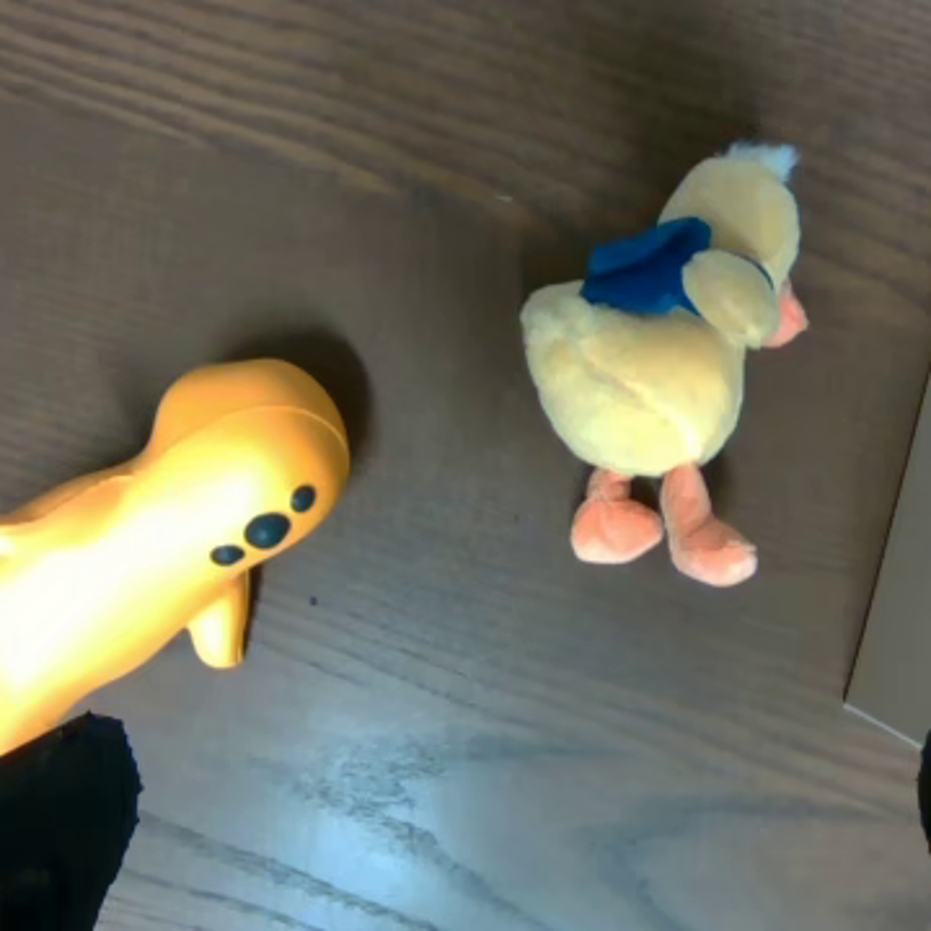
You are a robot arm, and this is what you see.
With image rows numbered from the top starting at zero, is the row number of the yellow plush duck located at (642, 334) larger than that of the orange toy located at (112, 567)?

no

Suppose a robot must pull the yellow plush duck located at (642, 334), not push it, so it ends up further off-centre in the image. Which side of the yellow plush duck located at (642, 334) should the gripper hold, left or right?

right

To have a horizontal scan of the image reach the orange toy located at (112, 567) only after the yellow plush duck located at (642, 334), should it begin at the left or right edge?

right

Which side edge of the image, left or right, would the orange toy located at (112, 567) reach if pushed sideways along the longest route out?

right

